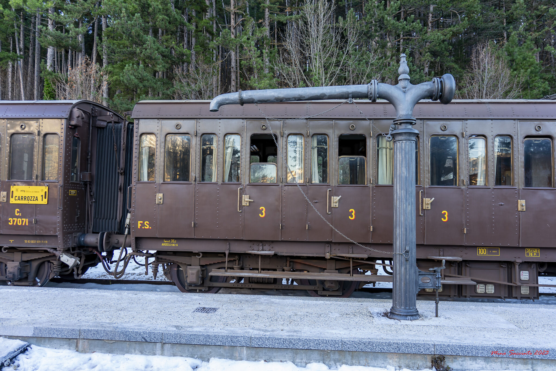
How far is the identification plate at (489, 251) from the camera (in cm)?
663.3
